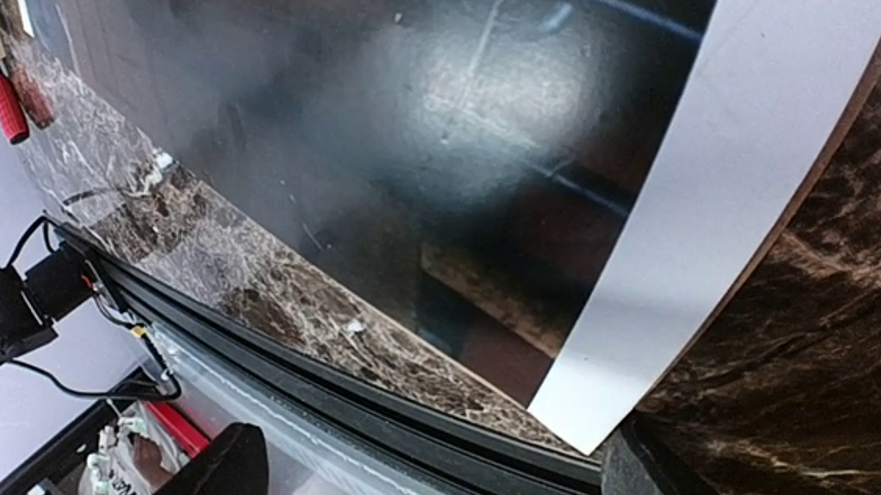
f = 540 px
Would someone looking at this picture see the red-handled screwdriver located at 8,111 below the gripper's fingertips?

No.

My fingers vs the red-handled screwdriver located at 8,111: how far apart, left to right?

33.0 centimeters to the left, roughly.

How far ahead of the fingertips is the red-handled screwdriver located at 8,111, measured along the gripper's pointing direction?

25.0 centimeters ahead.

